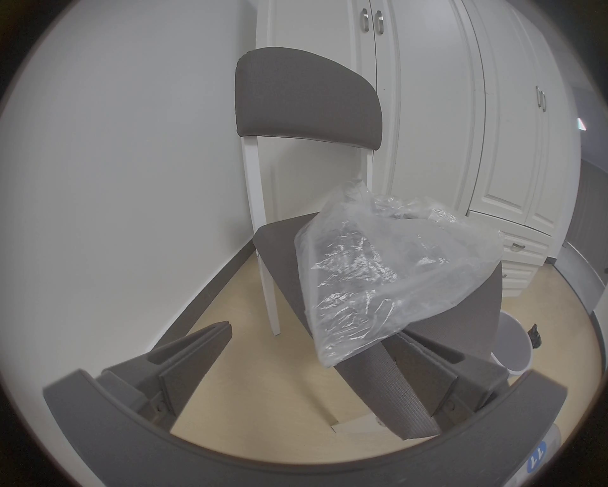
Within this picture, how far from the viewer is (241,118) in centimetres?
22.2

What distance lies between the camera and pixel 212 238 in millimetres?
665

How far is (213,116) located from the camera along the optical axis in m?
0.52

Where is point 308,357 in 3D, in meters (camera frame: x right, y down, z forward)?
(0.019, 0.373, 0.477)

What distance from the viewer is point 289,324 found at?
591 mm

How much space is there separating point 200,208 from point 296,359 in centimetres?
65.3

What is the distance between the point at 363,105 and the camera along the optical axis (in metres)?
0.32

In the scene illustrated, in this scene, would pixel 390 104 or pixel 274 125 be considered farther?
pixel 390 104

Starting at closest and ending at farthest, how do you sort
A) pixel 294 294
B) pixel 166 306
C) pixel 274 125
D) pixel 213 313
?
1. pixel 294 294
2. pixel 274 125
3. pixel 166 306
4. pixel 213 313

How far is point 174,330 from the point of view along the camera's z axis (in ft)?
1.50

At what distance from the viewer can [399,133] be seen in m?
0.40

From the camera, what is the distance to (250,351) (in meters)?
0.49

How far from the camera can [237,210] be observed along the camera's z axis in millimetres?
818

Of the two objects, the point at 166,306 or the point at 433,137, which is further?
the point at 166,306

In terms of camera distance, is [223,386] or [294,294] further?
[223,386]

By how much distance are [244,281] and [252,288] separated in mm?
71

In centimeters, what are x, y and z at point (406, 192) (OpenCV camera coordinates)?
(35.0, -17.5, 48.6)

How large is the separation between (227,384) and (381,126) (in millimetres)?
884

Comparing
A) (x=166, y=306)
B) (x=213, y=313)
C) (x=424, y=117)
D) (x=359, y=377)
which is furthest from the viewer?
(x=213, y=313)

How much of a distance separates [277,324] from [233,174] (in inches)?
27.83

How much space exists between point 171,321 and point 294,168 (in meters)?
0.70

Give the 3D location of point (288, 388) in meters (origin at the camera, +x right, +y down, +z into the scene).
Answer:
(-0.043, 0.425, 0.387)

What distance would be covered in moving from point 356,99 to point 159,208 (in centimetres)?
62.8
